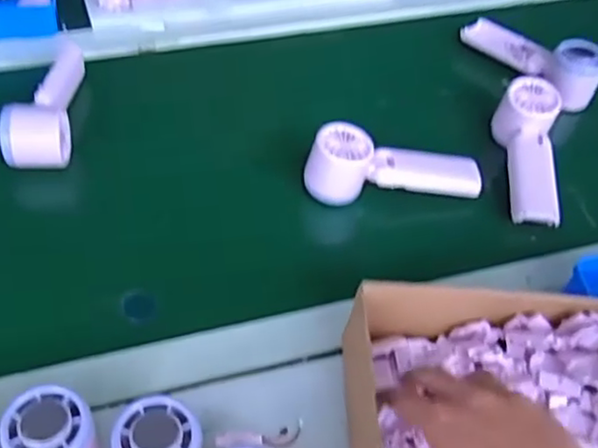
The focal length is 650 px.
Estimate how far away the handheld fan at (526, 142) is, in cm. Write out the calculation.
Edge pixels: (526, 76), (526, 222)
Real size ~ 14.6 cm
Size in the image = 222 - 76 = 146 px
Depth = focal length * real size / size in the image = 650 * 14.6 / 146 = 65.0 cm
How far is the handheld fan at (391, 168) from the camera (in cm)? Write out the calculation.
Edge pixels: (310, 149), (477, 198)
Real size ~ 16.6 cm
Size in the image = sqrt((477 - 310)**2 + (198 - 149)**2) = 174 px
Depth = focal length * real size / size in the image = 650 * 16.6 / 174 = 62.0 cm
